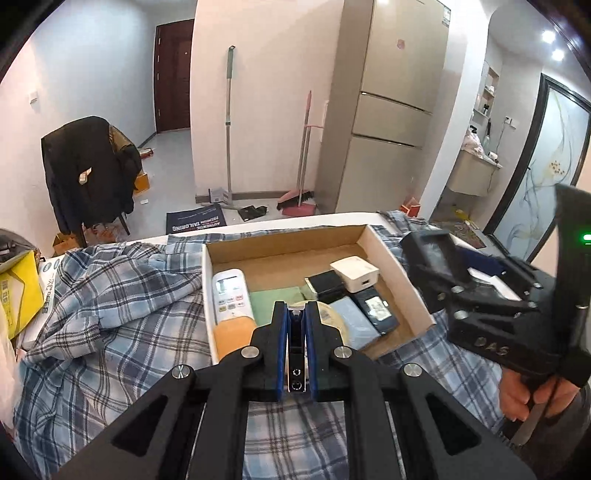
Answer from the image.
[INFO] point (397, 178) depth (from camera) (mm): 1329
[INFO] point (253, 78) distance from lens (mm): 1129
[INFO] point (278, 354) ↔ point (397, 178) distance (mm): 1508
[INFO] point (253, 78) / point (191, 100) distance (mm): 431
[INFO] deeper object, point (278, 354) vs point (191, 100): point (191, 100)
[INFO] point (280, 269) / point (170, 391) distance (mm): 249
[INFO] point (190, 153) depth (from camera) (mm): 2445
